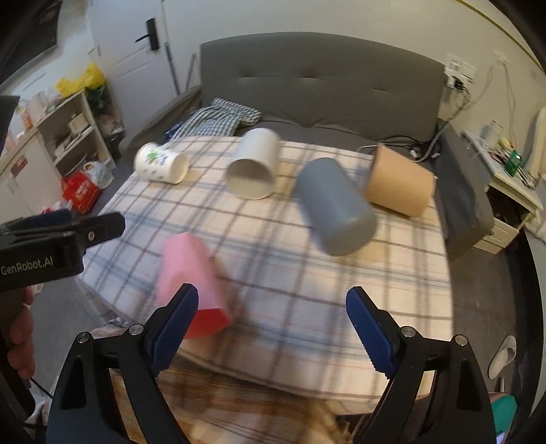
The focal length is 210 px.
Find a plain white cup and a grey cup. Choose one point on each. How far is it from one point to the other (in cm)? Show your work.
Plain white cup: at (251, 173), depth ≈ 30.8 cm
Grey cup: at (344, 221), depth ≈ 19.4 cm
Difference across the image ≈ 12.7 cm
Depth difference = 30.8 - 19.4 = 11.4 cm
Total distance = √(difference across the image² + depth difference²) = √(12.7² + 11.4²) = 17.1 cm
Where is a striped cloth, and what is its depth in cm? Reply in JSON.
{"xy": [292, 340], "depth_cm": 18.3}
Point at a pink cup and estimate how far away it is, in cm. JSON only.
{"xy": [186, 256], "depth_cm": 19.0}
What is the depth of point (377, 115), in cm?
72.0
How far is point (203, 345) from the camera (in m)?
0.18
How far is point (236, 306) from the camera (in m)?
0.21
